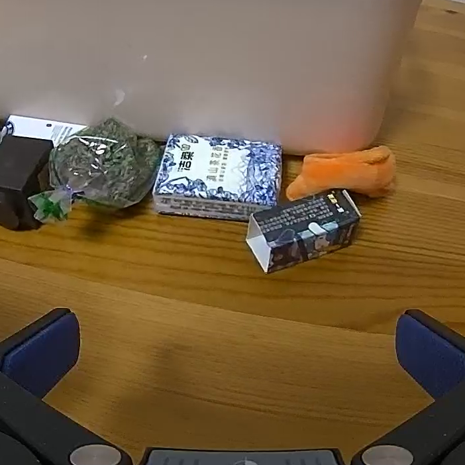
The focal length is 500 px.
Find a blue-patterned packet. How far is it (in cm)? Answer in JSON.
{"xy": [212, 178], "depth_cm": 25.3}
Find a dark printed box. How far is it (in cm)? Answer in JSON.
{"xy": [305, 229], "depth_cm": 23.1}
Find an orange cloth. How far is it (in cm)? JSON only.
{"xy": [367, 172], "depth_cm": 25.3}
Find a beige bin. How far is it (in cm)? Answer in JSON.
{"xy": [201, 10], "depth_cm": 21.7}
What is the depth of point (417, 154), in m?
0.31
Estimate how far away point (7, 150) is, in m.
0.25
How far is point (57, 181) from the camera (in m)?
0.24
